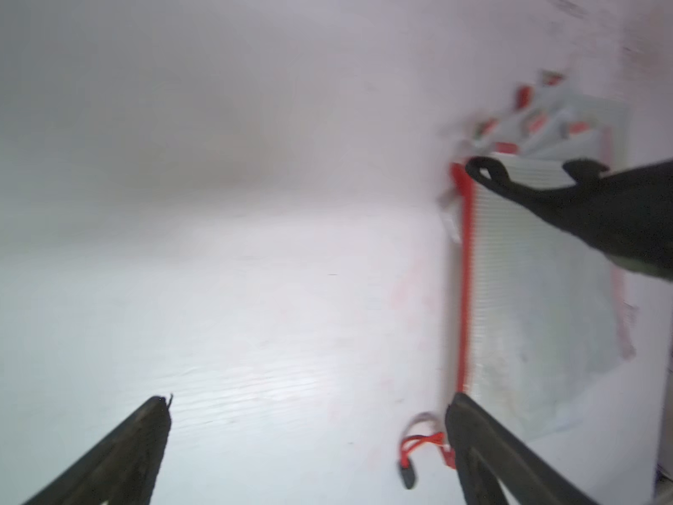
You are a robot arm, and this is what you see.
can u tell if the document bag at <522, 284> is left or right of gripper right
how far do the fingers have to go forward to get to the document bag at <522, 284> 15.8 cm
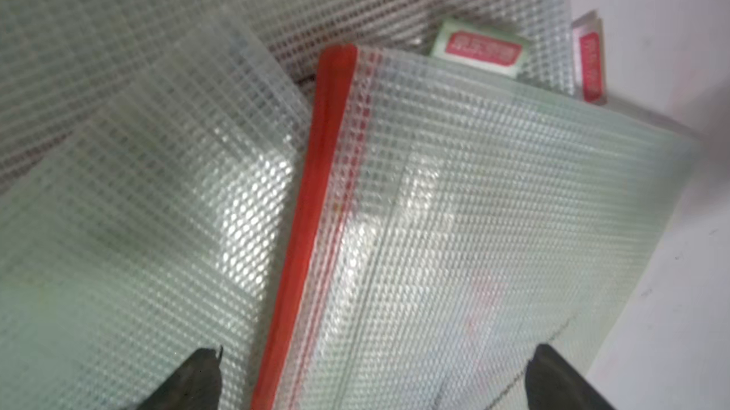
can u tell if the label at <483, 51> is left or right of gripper right
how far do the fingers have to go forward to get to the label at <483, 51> 5.7 cm
